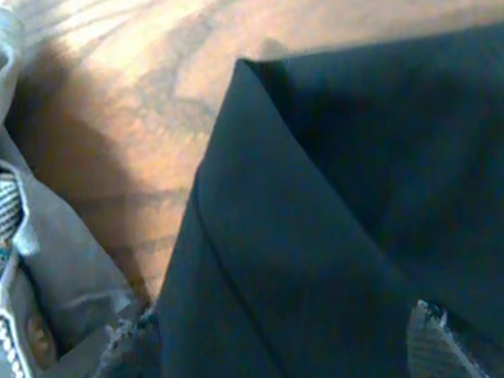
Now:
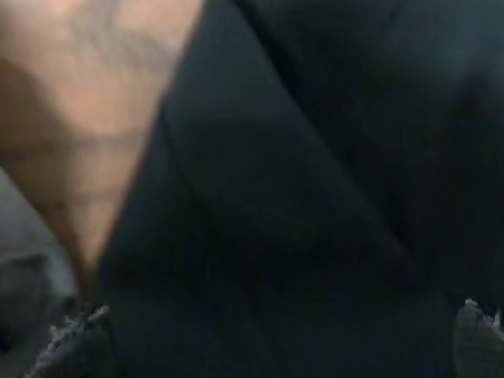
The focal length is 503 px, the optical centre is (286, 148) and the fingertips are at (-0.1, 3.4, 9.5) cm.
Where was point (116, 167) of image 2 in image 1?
[175, 217]
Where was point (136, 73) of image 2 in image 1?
[191, 136]
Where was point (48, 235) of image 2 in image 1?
[120, 278]
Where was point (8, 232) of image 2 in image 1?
[88, 276]
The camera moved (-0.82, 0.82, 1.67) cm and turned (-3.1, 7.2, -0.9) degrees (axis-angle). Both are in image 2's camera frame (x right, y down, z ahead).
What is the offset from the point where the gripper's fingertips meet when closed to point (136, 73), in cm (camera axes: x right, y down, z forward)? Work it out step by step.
Match in image 1: (191, 136)
Lens distortion: small
With the camera's turn undone = (191, 136) rotated by (3.1, -7.2, 0.9) degrees = (124, 106)
Parallax in y = 106 − 73 = 33 px
Pixels from centre = 106 − 148 = -42 px
Depth = (focal length × move down − pixels from centre × move ahead) ÷ parallax = (503 × 0.82 − (-42) × 1.67) ÷ 33 = (412.46 − (-70.14)) ÷ 33 = 482.6 ÷ 33 = 14.6 cm
Right of the camera = (x − centre x) × depth ÷ focal length = (136 − 286) × 14.6 ÷ 503 = -4.4 cm
Down from the camera = (y − centre y) × depth ÷ focal length = (73 − 148) × 14.6 ÷ 503 = -2.2 cm
Offset = (right, down, depth) − fingertips = (-4.4, -2.2, 14.6) − (-0.1, 3.4, 9.5) = (-4.3, -5.6, 5.1) cm
If I closed now, would that point be between the fingertips? no
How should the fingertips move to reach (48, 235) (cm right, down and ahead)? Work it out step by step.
Match in image 1: (120, 278)
Lens distortion: small
With the camera's turn undone = (120, 278) rotated by (3.1, -7.2, 0.9) degrees = (47, 252)
Parallax in y = 252 − 235 = 17 px
Pixels from centre = 252 − 148 = 104 px
Depth = (focal length × move down − pixels from centre × move ahead) ÷ parallax = (503 × 0.82 − 104 × 1.67) ÷ 17 = (412.46 − 173.68) ÷ 17 = 238.78 ÷ 17 = 14.0 cm
Right of the camera = (x − centre x) × depth ÷ focal length = (48 − 286) × 14.0 ÷ 503 = -6.6 cm
Down from the camera = (y − centre y) × depth ÷ focal length = (235 − 148) × 14.0 ÷ 503 = 2.4 cm
Offset = (right, down, depth) − fingertips = (-6.6, 2.4, 14.0) − (-0.1, 3.4, 9.5) = (-6.5, -1.0, 4.5) cm
If I closed now, would that point be between the fingertips? no
